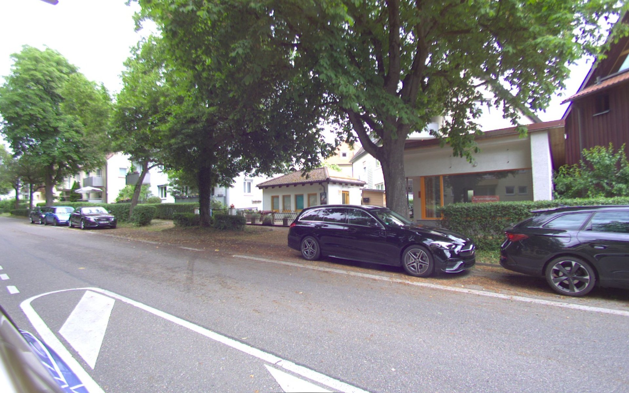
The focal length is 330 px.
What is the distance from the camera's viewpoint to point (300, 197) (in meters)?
22.7

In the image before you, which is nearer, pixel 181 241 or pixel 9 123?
pixel 181 241

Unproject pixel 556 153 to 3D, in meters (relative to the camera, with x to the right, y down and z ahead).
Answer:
(10.64, -1.75, 14.09)

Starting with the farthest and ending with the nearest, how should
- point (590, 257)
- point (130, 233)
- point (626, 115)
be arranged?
point (130, 233) > point (626, 115) > point (590, 257)

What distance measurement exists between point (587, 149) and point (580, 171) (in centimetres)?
288

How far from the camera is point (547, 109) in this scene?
697 cm

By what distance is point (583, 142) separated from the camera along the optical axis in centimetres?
1371

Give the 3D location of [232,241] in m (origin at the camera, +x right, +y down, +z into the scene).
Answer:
(-3.10, 1.82, 13.13)

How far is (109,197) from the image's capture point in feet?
141

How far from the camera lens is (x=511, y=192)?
663 inches

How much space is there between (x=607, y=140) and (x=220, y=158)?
1834cm

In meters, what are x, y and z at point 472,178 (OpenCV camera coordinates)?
(8.97, -0.89, 18.04)

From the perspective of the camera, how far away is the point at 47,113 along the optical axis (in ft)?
101

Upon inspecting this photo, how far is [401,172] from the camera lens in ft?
32.9

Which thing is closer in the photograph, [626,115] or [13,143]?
[626,115]

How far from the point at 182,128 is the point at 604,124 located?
16376mm

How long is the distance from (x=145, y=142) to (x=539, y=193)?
620 inches

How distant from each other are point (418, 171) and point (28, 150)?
1728 inches

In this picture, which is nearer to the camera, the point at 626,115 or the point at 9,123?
the point at 626,115

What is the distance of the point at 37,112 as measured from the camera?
29.2 metres

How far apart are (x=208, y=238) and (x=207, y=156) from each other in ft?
11.9

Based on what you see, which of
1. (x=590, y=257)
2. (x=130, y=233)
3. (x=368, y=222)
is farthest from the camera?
(x=130, y=233)

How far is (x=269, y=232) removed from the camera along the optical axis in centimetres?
1605
